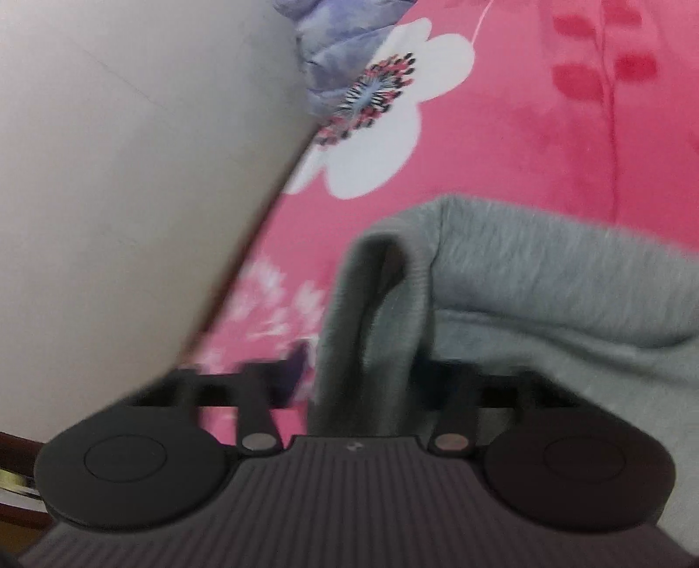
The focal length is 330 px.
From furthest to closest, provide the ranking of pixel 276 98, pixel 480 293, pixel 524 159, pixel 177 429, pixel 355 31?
pixel 276 98 > pixel 355 31 > pixel 524 159 > pixel 480 293 > pixel 177 429

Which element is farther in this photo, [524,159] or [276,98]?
[276,98]

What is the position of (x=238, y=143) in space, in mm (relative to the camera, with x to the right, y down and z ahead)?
(-346, -438, 840)

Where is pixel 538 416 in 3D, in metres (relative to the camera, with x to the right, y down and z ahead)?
(0.041, 0.028, 0.062)

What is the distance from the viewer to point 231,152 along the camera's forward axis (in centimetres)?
83.7

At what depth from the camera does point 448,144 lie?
0.800ft

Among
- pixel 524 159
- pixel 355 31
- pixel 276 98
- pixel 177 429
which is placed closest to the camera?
pixel 177 429

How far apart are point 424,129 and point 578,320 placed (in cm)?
22.1

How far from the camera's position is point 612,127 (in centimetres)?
16.5

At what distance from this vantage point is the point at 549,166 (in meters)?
0.188

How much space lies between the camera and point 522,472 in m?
0.046

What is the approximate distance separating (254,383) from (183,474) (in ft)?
0.135

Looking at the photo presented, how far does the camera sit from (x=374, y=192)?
0.898ft

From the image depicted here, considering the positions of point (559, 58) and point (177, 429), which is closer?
point (177, 429)

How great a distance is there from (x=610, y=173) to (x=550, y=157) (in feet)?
0.154

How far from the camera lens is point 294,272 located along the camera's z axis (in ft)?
1.007

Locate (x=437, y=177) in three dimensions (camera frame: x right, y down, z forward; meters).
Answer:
(0.064, -0.090, 0.238)

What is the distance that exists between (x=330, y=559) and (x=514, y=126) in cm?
27.9

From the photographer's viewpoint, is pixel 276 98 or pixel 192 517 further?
pixel 276 98

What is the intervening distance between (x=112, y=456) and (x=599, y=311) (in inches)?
6.66

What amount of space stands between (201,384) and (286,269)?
0.243 meters

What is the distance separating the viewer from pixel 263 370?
3.81 inches

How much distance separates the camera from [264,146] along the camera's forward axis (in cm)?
90.3
